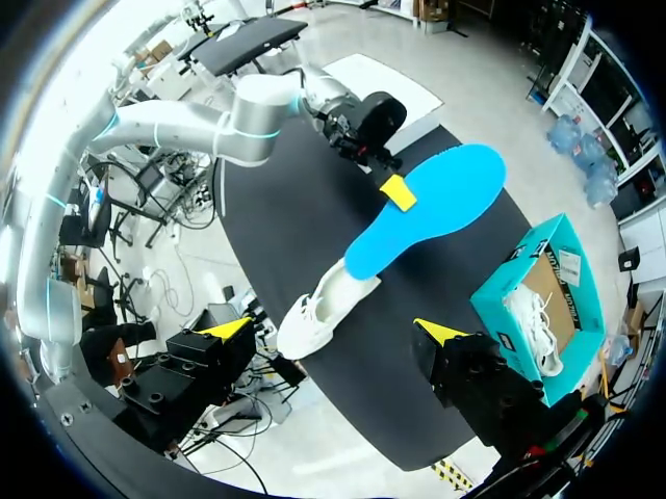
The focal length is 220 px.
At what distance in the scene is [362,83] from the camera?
500 millimetres

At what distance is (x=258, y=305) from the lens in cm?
115.7

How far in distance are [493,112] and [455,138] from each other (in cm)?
159.6

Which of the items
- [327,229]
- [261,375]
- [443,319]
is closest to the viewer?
[443,319]

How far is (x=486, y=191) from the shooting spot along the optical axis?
180mm

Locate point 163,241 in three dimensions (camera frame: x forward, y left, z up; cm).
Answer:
(158.7, 157.4, 3.2)

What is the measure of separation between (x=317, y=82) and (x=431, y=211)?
0.917 ft

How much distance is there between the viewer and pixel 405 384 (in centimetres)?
42.3

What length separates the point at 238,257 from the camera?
0.565 m

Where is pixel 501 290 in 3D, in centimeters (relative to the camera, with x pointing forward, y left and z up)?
(32.0, -31.2, -8.5)

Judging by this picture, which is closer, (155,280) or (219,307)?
(219,307)

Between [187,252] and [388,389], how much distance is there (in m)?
1.720

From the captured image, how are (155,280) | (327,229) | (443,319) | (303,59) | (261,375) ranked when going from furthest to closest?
1. (155,280)
2. (303,59)
3. (261,375)
4. (327,229)
5. (443,319)

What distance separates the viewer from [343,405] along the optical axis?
0.436 meters

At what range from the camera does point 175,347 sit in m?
0.057

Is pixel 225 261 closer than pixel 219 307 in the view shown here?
No

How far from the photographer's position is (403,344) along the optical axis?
1.464ft

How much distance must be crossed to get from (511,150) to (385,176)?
1.822m

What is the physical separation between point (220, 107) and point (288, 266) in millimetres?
2438

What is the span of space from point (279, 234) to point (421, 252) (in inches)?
13.90

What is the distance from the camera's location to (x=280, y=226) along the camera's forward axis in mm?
558

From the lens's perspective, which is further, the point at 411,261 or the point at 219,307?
the point at 219,307

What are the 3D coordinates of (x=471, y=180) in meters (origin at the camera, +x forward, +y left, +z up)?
(0.190, -0.142, 0.067)
